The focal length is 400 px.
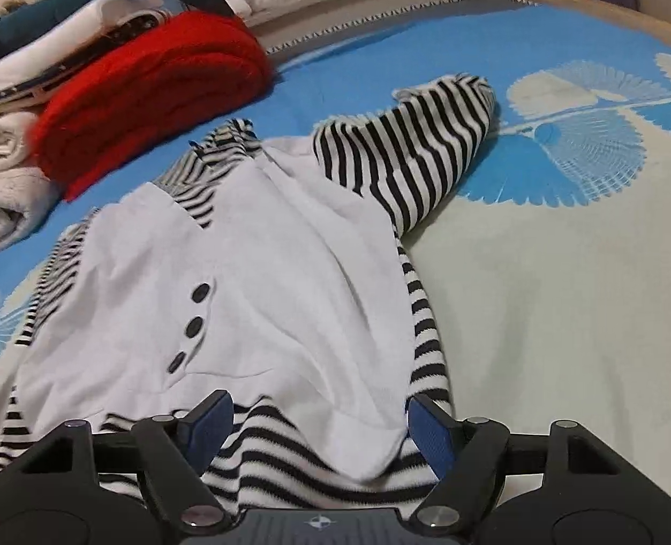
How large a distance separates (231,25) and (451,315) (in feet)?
2.767

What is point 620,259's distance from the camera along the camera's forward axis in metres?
0.244

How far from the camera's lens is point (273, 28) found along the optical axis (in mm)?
1005

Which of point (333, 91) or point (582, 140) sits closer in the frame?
point (582, 140)

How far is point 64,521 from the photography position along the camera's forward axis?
0.143 ft

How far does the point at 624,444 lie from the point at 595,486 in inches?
6.27

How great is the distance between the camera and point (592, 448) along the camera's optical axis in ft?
0.235

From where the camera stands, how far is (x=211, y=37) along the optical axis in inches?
27.37

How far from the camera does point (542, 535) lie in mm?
46

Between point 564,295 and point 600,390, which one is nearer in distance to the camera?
point 600,390

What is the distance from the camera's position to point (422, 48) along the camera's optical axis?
69.8 centimetres

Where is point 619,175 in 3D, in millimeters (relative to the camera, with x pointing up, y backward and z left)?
(99, -305, -269)

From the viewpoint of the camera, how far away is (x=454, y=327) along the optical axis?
0.823 feet

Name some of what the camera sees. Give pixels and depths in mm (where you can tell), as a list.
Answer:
- folded red knit (153, 91): 709 mm
- small garment (271, 267)

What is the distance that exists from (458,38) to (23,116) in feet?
3.308

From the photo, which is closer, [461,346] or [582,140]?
[461,346]

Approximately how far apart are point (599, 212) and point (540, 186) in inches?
2.42

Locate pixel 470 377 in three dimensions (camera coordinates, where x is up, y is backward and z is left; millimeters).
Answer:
(-61, -222, -80)
